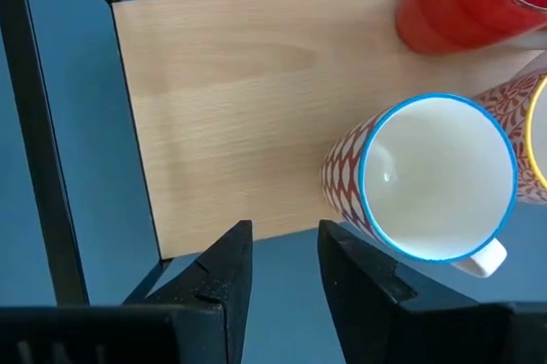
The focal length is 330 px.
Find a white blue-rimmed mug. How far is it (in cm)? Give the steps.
Location: (457, 162)
Endpoints: (402, 253), (446, 94)
Apparent span = √((446 - 402)² + (253 - 94)²) = 165 px
Real span ≈ 8.1 cm
Depth = focal length × real span / apparent span = 330 × 8.1 / 165 = 16.2 cm
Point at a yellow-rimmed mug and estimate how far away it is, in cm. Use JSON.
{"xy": [539, 105], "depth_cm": 17.1}
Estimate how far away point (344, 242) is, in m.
0.09
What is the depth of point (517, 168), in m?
0.17
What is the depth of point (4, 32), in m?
0.11
